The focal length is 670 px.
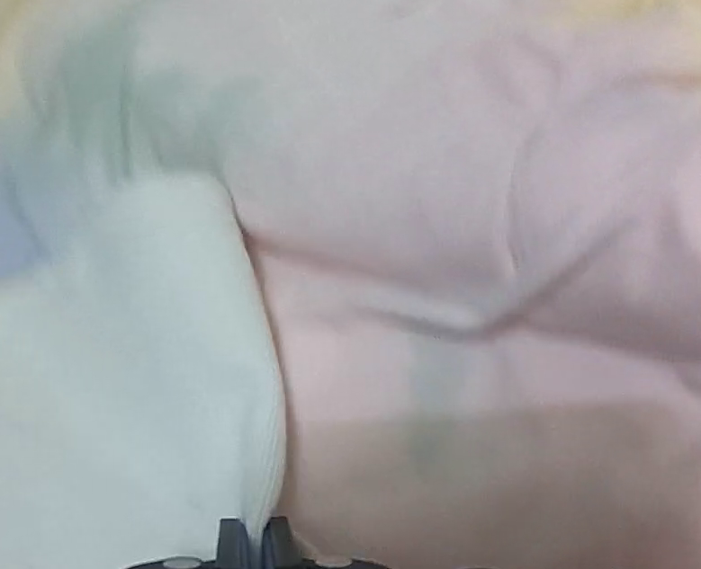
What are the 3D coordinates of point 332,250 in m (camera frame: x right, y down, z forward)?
(-0.005, -0.010, 0.199)

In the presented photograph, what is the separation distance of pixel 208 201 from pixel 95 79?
131 millimetres

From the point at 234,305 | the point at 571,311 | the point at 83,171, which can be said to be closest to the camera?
the point at 571,311

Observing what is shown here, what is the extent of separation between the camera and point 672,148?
143 millimetres

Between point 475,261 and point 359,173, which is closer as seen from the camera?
point 475,261

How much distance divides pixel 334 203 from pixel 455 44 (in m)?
0.079

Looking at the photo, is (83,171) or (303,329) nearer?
(303,329)

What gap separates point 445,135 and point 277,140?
58 millimetres

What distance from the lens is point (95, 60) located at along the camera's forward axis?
0.956 ft

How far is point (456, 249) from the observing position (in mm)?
172

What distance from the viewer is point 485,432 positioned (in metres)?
0.159

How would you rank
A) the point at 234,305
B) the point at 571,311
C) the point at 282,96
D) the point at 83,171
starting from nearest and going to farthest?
the point at 571,311 < the point at 234,305 < the point at 282,96 < the point at 83,171

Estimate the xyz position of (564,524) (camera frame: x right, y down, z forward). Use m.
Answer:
(0.050, 0.052, 0.139)

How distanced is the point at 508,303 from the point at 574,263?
0.021 metres

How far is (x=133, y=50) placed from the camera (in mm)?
279

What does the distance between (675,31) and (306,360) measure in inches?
6.13

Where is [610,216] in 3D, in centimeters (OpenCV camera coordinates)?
(5.9, -1.7, 14.4)

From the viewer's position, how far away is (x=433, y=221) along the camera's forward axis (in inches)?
6.97

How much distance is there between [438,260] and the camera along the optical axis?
0.175m

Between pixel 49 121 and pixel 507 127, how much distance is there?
0.752ft

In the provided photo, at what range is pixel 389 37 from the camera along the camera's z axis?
238 mm

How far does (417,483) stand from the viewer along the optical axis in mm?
159

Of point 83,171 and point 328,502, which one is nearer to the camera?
point 328,502
